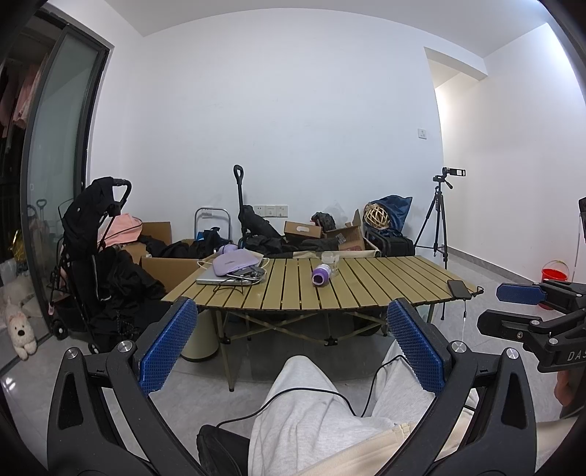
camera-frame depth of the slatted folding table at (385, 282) Close to 31.3 inches.
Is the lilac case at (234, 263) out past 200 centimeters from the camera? nope
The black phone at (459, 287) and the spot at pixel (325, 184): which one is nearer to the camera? The black phone at (459, 287), I think.
